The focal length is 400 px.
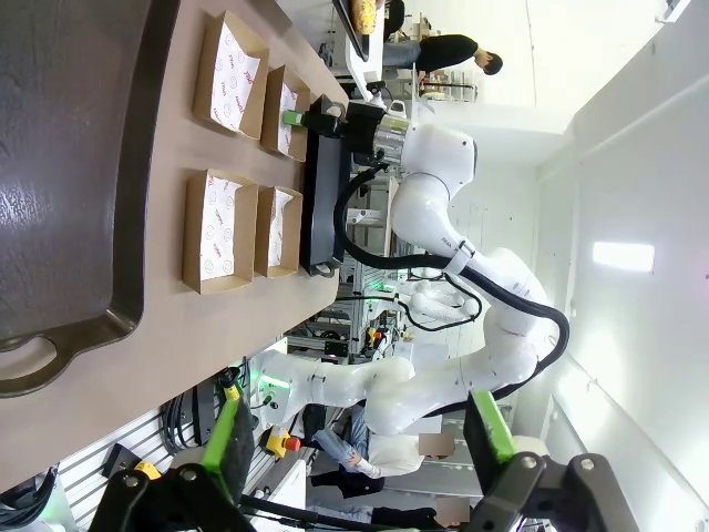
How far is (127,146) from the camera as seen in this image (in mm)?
316

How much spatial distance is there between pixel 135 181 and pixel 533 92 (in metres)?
4.712

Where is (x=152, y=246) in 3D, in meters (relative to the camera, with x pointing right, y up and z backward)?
(-0.210, 0.026, -0.383)

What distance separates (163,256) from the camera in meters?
0.404

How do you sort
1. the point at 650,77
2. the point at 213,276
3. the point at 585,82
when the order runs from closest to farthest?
the point at 213,276 < the point at 650,77 < the point at 585,82

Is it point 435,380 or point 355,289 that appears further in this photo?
point 355,289

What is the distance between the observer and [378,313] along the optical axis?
275.8 centimetres

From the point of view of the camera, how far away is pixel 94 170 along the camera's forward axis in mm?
287

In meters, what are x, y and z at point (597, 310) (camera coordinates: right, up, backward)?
(2.288, -0.368, -3.285)

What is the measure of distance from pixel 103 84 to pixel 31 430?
29.7 centimetres

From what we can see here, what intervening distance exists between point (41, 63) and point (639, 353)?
3.404 meters

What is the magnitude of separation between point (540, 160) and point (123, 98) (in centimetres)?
516.8

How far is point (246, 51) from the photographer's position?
51.1 cm

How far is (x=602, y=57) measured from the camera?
10.608 ft

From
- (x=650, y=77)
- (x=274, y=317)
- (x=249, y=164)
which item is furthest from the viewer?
(x=650, y=77)

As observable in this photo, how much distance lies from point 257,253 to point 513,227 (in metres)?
4.681

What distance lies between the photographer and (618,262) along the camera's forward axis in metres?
2.974

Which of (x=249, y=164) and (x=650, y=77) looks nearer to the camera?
(x=249, y=164)

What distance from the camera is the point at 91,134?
0.275 meters

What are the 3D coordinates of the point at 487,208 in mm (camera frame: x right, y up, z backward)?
(1657, 777, -4747)

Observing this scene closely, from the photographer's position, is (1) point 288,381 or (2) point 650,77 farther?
(2) point 650,77

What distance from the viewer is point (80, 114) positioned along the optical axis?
258 millimetres

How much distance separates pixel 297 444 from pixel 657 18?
403.7 centimetres
